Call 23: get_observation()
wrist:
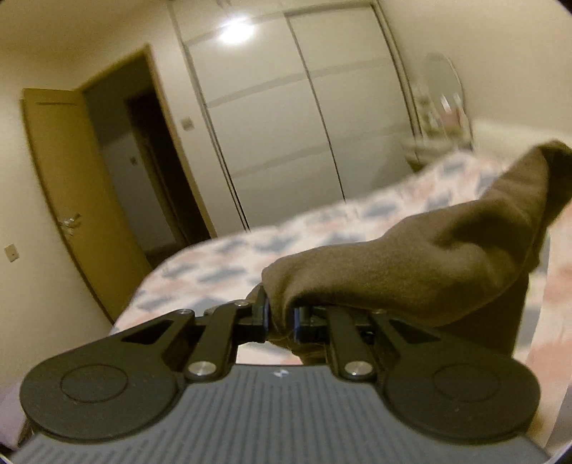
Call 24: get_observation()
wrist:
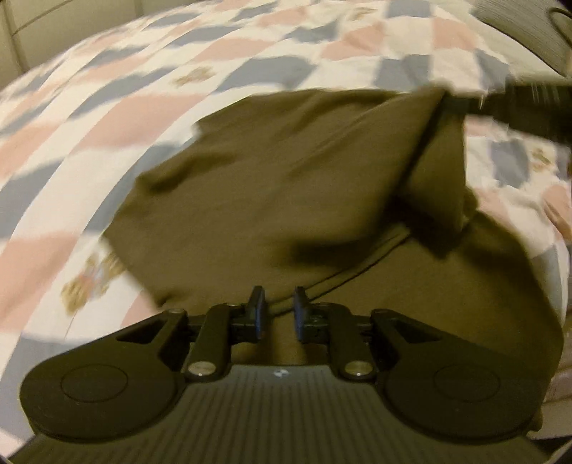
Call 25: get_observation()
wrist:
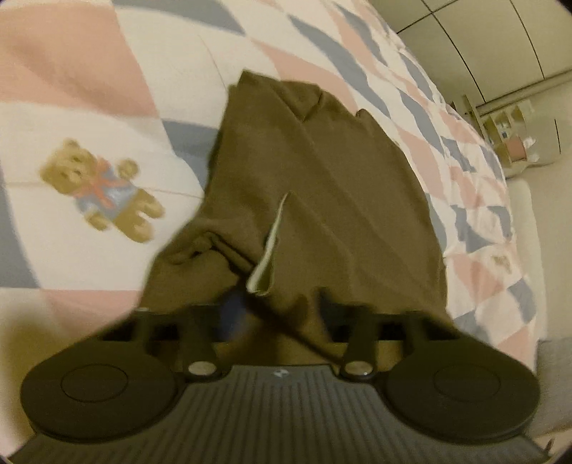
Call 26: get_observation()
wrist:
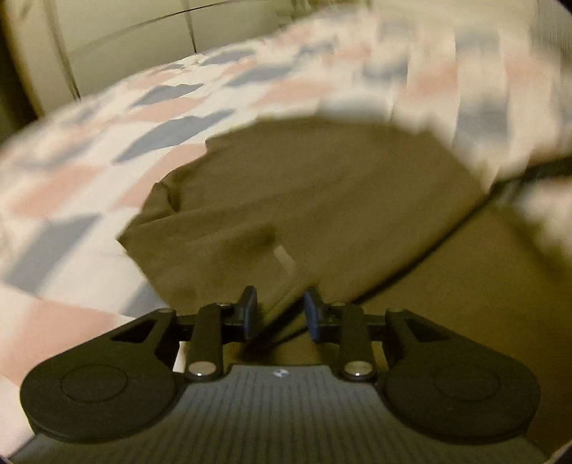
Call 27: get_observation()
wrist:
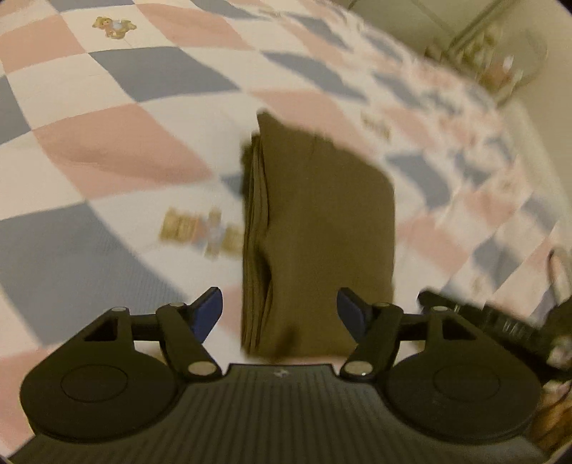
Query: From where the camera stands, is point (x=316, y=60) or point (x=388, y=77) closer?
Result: point (x=316, y=60)
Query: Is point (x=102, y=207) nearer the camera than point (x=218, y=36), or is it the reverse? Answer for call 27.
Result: point (x=102, y=207)
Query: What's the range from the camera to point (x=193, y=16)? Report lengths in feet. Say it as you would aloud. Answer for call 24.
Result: two feet
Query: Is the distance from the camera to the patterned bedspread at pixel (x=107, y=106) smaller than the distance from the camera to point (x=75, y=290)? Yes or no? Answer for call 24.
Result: no
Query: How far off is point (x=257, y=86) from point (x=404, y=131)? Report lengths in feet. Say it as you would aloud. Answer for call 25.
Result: one foot
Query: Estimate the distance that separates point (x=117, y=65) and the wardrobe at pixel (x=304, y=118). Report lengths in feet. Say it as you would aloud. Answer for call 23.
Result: six feet
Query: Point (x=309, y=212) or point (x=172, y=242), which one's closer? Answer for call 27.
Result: point (x=172, y=242)
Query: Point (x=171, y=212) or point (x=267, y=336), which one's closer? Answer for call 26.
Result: point (x=267, y=336)
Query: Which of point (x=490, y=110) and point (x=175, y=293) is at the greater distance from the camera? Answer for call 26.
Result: point (x=490, y=110)
